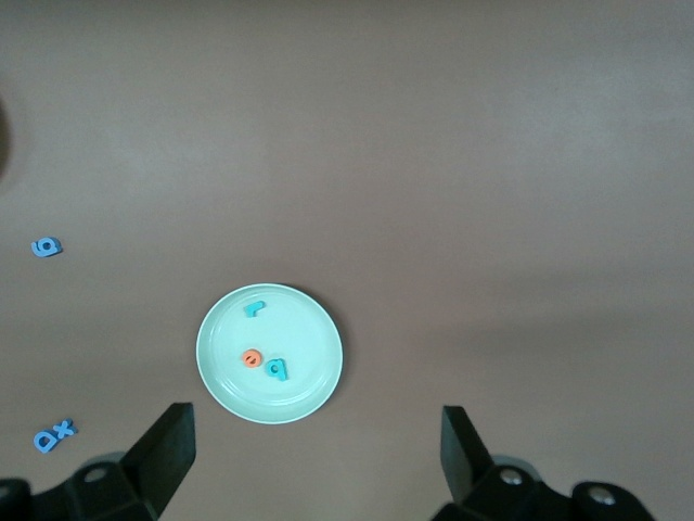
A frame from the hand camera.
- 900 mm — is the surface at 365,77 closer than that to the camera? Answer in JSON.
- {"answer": true}
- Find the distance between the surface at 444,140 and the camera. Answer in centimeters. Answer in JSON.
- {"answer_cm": 54.2}
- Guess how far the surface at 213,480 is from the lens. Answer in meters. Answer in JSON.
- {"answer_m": 0.623}
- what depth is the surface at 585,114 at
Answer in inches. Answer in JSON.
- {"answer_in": 21.0}
